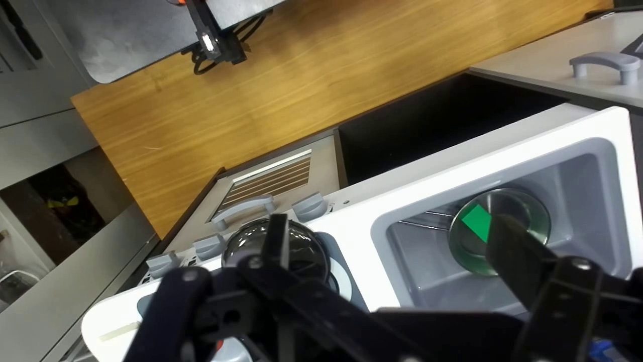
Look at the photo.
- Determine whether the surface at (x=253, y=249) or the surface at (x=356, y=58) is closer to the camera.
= surface at (x=253, y=249)
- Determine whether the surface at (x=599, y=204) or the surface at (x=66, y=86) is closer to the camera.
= surface at (x=599, y=204)
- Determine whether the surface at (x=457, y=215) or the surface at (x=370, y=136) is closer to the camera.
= surface at (x=457, y=215)
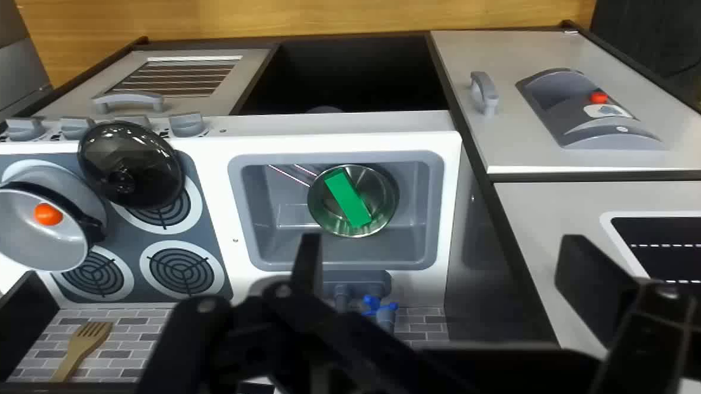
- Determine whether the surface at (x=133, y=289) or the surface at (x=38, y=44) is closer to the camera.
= surface at (x=133, y=289)
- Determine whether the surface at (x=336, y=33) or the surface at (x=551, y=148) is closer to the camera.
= surface at (x=551, y=148)
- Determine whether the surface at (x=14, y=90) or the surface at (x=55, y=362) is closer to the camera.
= surface at (x=55, y=362)
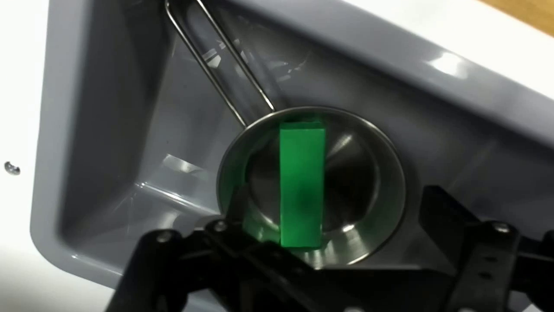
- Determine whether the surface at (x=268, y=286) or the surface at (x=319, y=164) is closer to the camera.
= surface at (x=268, y=286)
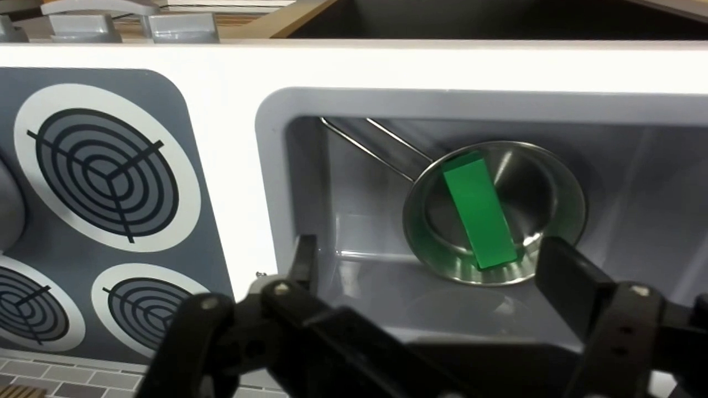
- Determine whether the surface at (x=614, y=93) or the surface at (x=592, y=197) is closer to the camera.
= surface at (x=614, y=93)
